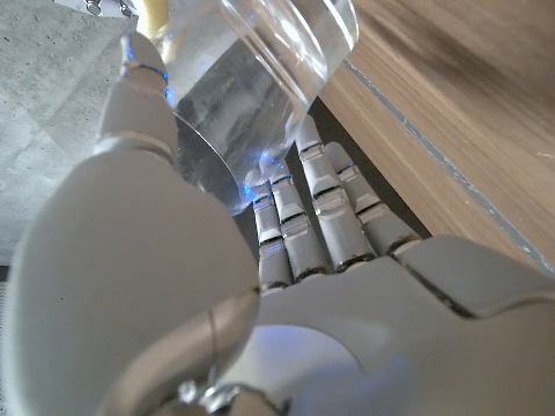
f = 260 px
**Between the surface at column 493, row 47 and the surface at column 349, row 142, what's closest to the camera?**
surface at column 493, row 47

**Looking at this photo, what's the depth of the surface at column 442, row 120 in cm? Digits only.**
21.8

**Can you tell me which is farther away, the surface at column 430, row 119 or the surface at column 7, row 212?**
surface at column 7, row 212

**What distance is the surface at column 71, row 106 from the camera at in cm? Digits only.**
86.6

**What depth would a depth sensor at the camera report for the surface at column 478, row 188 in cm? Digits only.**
23.2

